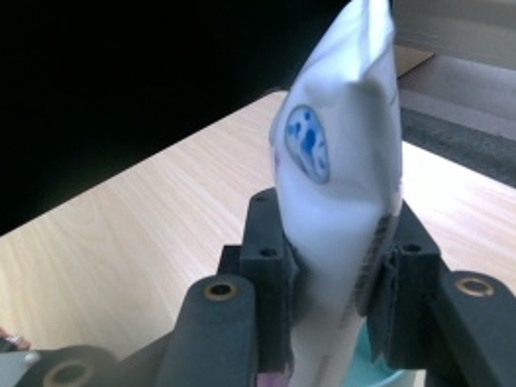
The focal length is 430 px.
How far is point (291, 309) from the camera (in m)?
0.09
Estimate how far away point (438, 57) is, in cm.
197.5
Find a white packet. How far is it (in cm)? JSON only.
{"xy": [334, 132], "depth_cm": 7.0}
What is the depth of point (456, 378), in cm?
6.7
